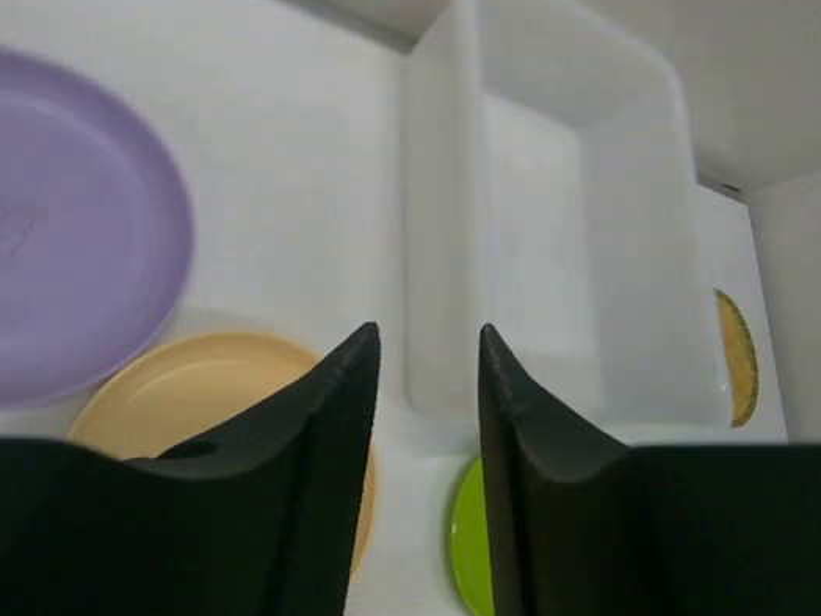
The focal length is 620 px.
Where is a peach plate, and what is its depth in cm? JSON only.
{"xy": [185, 383], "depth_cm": 37.9}
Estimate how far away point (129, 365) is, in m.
0.347
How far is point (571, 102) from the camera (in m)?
0.665
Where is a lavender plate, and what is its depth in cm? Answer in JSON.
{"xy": [43, 275], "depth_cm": 34.5}
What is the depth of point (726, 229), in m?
0.923
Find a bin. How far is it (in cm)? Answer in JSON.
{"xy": [560, 228], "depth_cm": 65.6}
